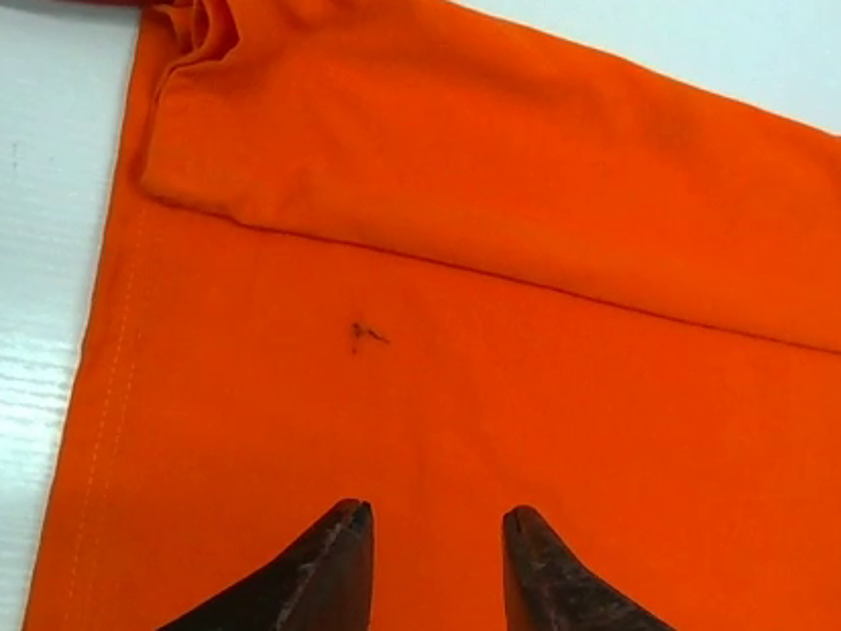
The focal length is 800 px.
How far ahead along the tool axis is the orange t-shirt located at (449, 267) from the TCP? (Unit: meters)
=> 0.17 meters
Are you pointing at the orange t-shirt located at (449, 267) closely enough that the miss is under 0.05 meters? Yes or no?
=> no
